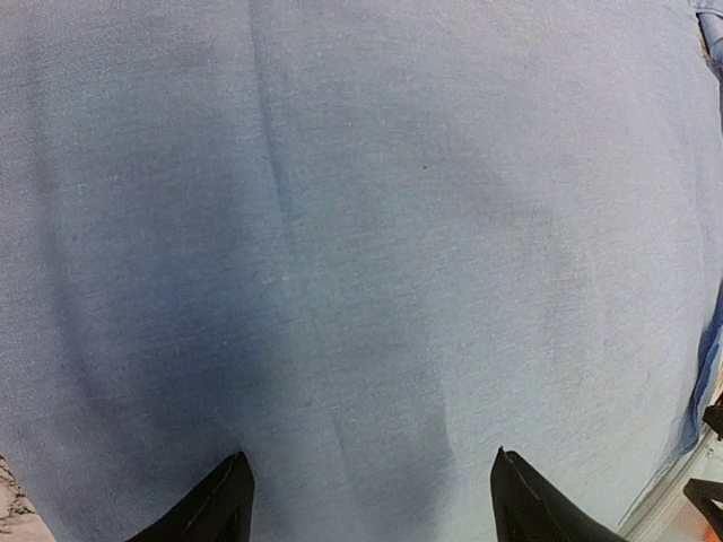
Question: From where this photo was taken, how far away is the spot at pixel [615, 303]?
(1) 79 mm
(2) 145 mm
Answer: 2

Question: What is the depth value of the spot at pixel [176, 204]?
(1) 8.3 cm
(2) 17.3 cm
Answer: 1

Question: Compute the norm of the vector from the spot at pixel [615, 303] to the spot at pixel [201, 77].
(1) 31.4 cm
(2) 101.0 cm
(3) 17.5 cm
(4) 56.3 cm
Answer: 3

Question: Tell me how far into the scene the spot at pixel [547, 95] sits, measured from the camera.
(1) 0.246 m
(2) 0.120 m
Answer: 2

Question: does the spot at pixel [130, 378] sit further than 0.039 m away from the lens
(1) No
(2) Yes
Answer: 2

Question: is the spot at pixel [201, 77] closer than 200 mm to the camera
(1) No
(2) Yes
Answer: 2

